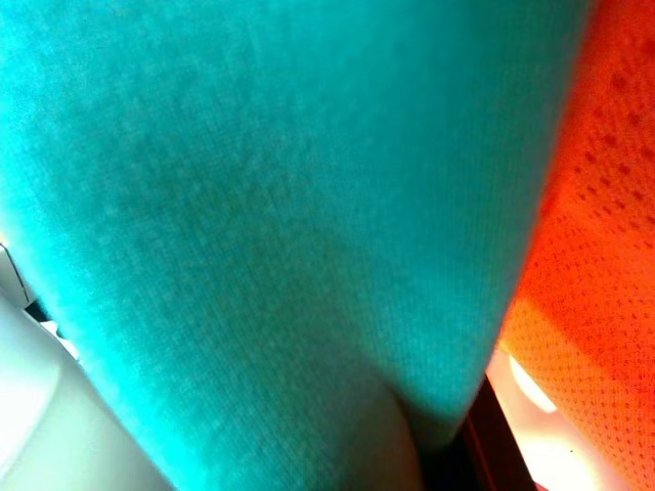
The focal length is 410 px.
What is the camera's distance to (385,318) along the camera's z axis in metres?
0.058

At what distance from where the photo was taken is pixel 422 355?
0.197 ft

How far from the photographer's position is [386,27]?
0.157ft

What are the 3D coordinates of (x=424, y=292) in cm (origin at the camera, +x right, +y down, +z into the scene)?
(1.5, 0.7, 5.8)

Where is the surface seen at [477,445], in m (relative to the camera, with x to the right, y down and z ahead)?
(0.024, 0.031, 0.062)

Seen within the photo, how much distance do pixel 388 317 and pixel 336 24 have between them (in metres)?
0.039

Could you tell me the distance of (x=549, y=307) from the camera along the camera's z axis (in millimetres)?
109

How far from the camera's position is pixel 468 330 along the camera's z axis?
0.060m

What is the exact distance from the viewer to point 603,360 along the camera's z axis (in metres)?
0.103

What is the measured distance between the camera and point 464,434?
0.204ft

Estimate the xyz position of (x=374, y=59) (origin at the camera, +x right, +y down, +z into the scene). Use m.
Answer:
(0.006, -0.023, 0.050)

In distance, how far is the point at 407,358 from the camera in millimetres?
60

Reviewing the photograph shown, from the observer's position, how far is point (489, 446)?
0.062 m
